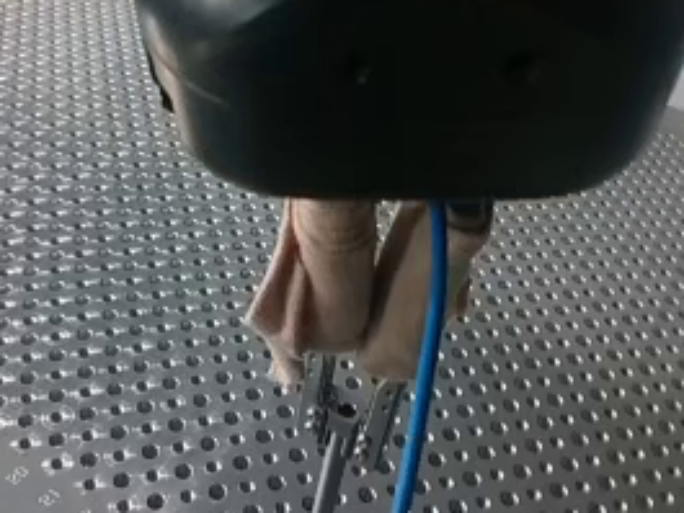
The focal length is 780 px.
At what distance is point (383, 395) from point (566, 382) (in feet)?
0.812

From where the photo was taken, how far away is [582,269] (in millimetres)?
553

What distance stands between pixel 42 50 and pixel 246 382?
1.362ft

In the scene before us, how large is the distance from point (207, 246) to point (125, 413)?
0.479 ft

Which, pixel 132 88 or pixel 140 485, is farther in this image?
pixel 132 88

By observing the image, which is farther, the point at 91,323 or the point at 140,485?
the point at 91,323

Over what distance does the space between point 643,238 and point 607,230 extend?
0.027 m

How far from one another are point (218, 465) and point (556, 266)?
286 millimetres

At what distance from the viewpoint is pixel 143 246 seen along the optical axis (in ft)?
1.642

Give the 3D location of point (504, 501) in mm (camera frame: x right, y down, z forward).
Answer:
(82, 123, 393)

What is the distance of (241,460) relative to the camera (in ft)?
1.268

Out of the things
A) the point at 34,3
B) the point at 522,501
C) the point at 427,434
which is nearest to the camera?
the point at 522,501

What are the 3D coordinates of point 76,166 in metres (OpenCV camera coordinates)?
(-0.189, -0.064, 0.558)

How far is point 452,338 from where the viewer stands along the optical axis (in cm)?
47.9

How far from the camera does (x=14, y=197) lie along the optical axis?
1.703ft

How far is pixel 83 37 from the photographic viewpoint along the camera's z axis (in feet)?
2.351

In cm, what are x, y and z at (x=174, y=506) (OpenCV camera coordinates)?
(-7.7, 11.5, 35.8)

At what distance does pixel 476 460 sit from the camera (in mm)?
406

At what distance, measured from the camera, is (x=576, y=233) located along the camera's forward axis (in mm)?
587

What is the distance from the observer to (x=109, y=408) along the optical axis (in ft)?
1.300

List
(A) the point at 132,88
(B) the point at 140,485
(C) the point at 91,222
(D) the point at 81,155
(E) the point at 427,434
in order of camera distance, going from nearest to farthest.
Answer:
(B) the point at 140,485 → (E) the point at 427,434 → (C) the point at 91,222 → (D) the point at 81,155 → (A) the point at 132,88

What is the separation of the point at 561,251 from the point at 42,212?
0.358 meters

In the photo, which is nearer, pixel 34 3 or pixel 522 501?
pixel 522 501
